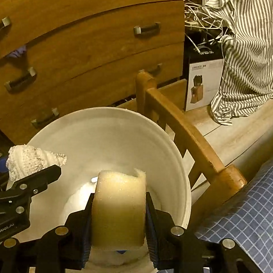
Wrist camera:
camera depth of the pale yellow foam block at x=120, y=204 ... 9.5 centimetres.
closer one (the spot at pixel x=83, y=142, the cloth at x=29, y=158) ... The cloth at x=29, y=158.
larger camera distance the spot at pixel x=180, y=41 or the spot at pixel x=9, y=130 ... The spot at pixel x=180, y=41.
depth of the spot at pixel x=169, y=157 ... 21.1 centimetres.
